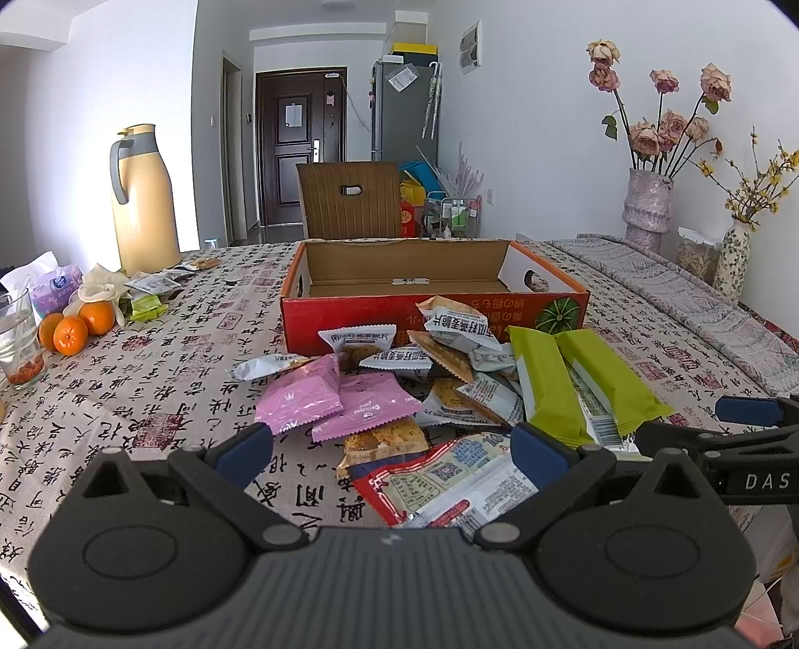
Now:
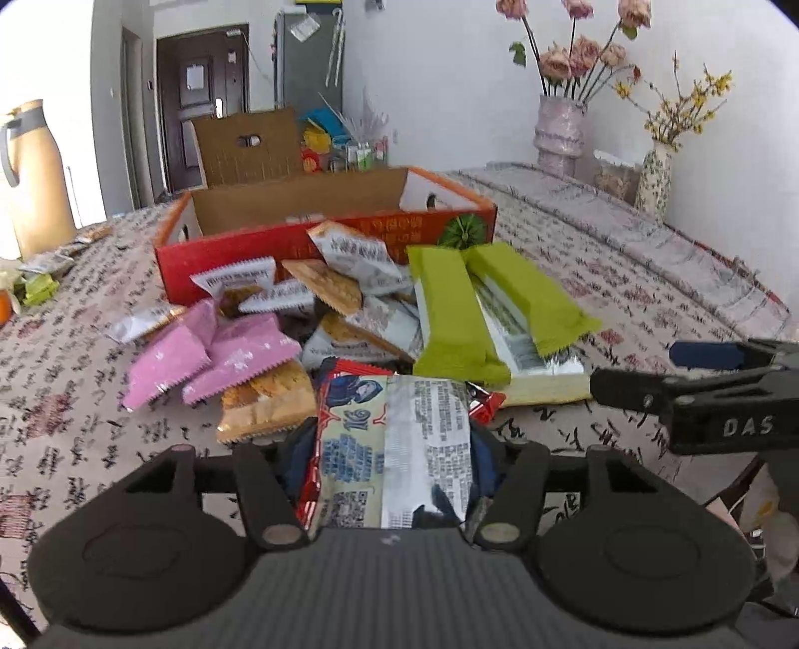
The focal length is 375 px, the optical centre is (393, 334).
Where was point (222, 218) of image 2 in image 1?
[334, 274]
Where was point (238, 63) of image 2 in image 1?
[336, 106]
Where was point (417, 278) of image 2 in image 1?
[519, 356]
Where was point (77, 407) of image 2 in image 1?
[190, 429]
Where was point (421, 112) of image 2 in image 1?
[515, 175]
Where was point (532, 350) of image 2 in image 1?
[613, 430]
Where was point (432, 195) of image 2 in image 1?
[530, 271]
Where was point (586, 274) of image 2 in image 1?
[663, 358]
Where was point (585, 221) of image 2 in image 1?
[666, 302]
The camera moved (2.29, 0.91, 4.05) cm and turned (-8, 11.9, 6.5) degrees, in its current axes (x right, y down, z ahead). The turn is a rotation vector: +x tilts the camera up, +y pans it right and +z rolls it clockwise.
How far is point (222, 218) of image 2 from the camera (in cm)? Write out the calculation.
Match in image 1: (334, 274)
Lens distortion: too large to triangulate
Estimated depth: about 46.3 cm
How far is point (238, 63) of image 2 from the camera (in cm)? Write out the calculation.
Match in image 1: (336, 106)
Lens distortion: too large to triangulate
Estimated depth: about 336.4 cm
